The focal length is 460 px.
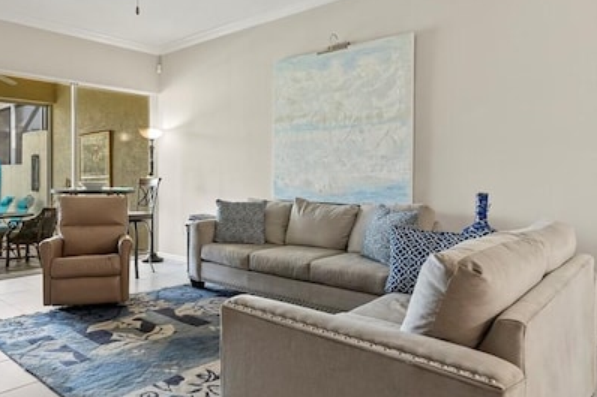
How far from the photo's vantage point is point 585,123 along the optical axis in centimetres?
353

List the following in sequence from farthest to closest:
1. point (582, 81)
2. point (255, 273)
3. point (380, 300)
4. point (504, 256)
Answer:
point (255, 273)
point (582, 81)
point (380, 300)
point (504, 256)

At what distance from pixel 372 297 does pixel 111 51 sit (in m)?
4.66

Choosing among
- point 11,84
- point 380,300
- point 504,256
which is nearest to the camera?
point 504,256

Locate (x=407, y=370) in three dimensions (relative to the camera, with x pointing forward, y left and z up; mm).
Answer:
(1308, -278, -456)

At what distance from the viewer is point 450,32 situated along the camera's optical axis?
4.04 metres

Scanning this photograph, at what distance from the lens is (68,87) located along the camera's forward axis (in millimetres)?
5473

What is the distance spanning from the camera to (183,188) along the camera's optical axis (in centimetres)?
620

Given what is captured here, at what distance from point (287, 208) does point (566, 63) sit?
2548 millimetres

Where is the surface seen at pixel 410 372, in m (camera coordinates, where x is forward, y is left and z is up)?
(1.30, -0.28, -0.46)

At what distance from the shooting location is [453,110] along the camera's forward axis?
4.05m

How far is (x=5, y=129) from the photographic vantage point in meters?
4.90

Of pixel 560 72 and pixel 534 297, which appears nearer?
pixel 534 297

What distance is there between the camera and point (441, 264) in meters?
1.45

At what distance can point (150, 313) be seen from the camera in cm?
370

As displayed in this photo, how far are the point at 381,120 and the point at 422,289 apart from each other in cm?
304

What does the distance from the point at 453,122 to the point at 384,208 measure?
931 mm

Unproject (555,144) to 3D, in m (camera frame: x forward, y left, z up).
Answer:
(3.64, -1.82, 0.40)

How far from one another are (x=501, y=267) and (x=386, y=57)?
10.5 ft

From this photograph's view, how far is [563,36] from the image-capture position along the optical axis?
11.8ft

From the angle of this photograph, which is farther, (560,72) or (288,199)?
(288,199)

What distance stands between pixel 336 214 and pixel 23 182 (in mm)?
3718

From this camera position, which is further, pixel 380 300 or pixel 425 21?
pixel 425 21
